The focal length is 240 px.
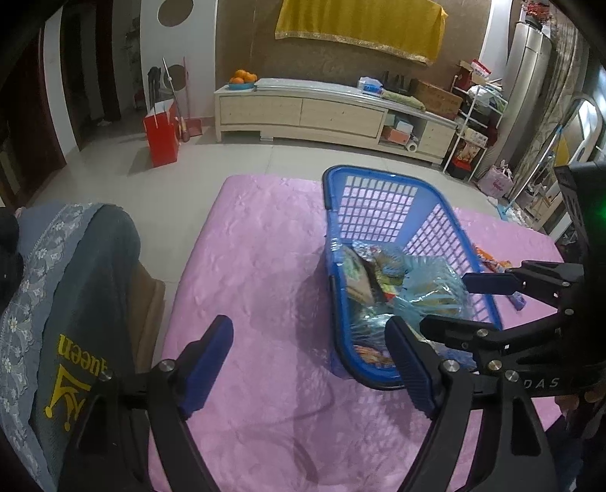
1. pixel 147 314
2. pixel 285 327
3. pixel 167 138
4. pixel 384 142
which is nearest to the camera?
pixel 285 327

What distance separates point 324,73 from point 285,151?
0.71m

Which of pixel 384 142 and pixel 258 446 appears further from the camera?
pixel 384 142

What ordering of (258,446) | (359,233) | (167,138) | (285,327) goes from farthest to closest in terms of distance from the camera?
(167,138)
(359,233)
(285,327)
(258,446)

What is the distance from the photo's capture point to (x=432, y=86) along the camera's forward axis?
3.810 feet

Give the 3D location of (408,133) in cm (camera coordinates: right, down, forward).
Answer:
(73.1, -79.5, 138.4)

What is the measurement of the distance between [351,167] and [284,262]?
167mm

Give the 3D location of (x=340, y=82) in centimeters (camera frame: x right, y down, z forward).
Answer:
(27.0, -120.6, 139.8)

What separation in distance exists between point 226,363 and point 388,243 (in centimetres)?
30.1

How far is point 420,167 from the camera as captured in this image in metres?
1.49

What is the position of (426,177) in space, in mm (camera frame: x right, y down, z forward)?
(851, -479, 1408)

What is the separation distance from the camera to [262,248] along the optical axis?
14.17 inches

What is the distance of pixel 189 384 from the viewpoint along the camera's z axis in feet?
0.20

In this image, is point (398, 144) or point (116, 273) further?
point (398, 144)

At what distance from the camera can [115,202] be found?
3.479 ft

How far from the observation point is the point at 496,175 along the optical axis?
1.31 meters

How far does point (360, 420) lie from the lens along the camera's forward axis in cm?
20.9

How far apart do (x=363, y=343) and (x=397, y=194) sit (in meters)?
0.21

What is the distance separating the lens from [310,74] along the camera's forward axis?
4.481 ft

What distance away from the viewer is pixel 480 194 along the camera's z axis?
1439mm

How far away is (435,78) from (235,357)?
2054 millimetres

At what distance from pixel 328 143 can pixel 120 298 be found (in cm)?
148.0
